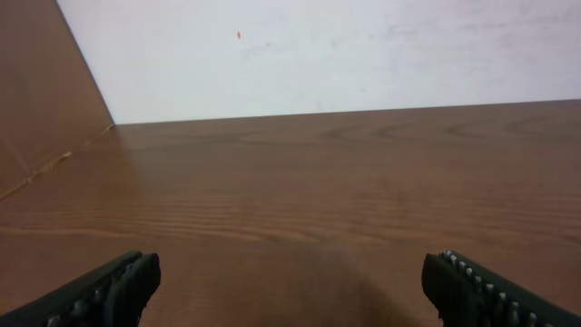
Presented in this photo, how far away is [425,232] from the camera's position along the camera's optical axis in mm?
310

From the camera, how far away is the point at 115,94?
66.5cm

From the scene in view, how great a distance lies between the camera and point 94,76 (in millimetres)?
649

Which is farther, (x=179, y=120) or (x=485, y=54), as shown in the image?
(x=179, y=120)

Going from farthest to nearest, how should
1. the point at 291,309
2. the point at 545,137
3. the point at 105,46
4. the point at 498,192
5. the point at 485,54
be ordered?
the point at 105,46, the point at 485,54, the point at 545,137, the point at 498,192, the point at 291,309

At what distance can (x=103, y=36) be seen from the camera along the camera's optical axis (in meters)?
0.599

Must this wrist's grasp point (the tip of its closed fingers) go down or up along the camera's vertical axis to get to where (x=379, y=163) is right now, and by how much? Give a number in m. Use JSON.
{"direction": "up", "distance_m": 0.034}

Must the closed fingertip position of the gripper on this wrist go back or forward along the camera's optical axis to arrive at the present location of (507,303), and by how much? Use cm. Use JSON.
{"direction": "back", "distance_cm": 3.2}

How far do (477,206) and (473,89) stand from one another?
1.013 ft

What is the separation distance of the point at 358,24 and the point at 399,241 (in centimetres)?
38.7

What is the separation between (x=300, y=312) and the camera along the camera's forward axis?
25.3cm

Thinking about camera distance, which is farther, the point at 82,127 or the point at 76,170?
the point at 82,127

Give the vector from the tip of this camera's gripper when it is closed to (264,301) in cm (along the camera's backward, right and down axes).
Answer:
(-17.1, -2.5, 9.1)

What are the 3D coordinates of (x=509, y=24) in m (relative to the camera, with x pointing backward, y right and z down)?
(-0.483, 0.359, -0.231)

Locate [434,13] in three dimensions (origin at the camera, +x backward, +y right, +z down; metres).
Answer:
(-0.490, 0.237, -0.253)

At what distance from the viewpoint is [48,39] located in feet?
1.816

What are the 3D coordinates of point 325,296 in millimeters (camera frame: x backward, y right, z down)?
(-263, 29, 119)

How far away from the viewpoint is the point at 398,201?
0.357m

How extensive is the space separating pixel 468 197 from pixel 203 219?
323 mm

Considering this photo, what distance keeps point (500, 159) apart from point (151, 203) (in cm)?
49.1

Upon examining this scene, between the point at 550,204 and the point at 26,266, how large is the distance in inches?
23.48

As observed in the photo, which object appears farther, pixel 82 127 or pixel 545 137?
pixel 82 127

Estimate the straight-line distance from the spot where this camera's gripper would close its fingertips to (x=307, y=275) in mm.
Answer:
202

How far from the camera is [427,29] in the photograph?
1.655 feet

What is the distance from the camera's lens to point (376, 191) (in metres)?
0.379

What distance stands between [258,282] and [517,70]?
56.6cm

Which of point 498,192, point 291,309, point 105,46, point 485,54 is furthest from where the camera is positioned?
point 105,46
